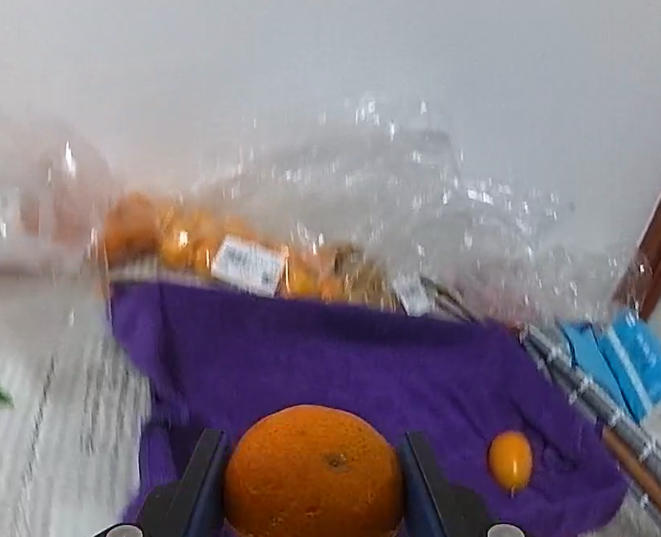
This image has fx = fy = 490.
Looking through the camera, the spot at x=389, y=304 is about 17 inches away.
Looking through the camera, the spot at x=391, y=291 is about 18 inches away.
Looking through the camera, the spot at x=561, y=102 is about 22 inches away.
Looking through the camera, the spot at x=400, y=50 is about 19 inches away.
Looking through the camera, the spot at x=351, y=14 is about 18 inches away.
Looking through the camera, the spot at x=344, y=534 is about 4 inches away.
